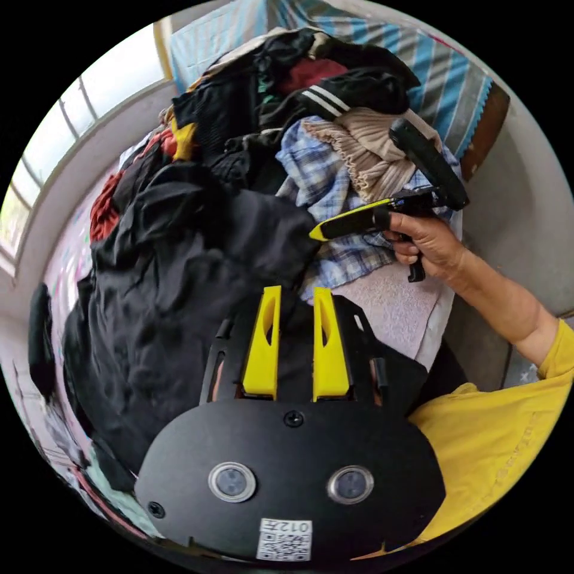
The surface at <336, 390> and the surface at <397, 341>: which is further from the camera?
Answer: surface at <397, 341>
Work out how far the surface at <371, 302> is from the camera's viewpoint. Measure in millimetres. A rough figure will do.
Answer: 277
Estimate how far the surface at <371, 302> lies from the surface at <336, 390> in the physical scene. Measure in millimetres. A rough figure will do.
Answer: 251
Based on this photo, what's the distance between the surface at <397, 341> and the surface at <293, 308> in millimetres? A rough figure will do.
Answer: 195
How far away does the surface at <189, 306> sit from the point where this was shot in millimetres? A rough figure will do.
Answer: 269
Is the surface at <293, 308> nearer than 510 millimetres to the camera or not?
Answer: yes
